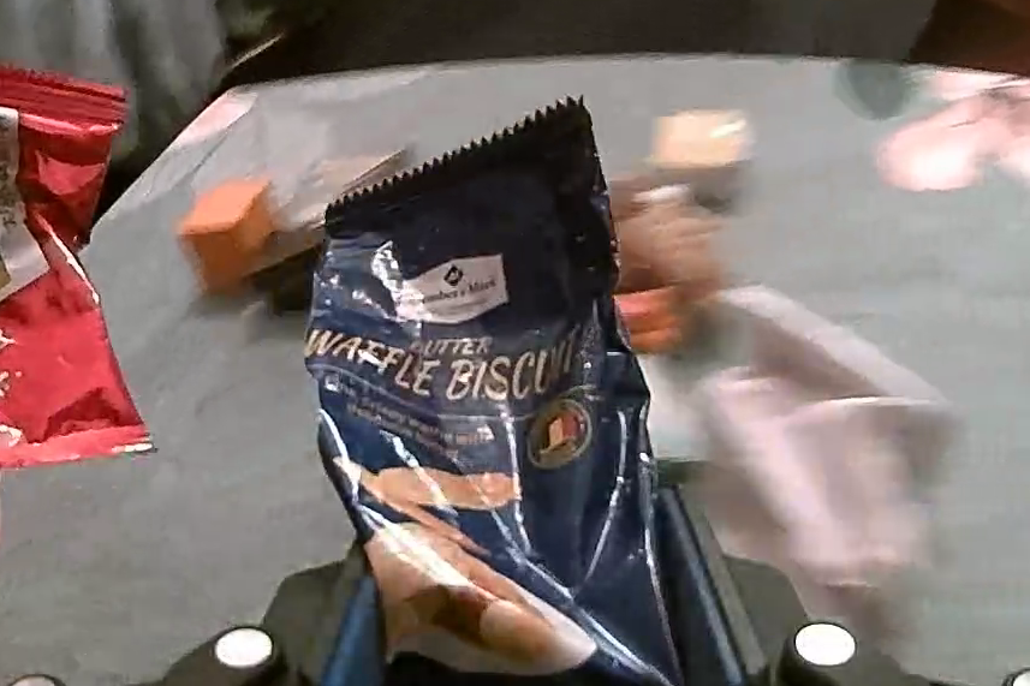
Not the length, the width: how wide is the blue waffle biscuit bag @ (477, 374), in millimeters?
58 mm

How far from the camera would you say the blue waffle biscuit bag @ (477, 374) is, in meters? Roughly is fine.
0.14 m

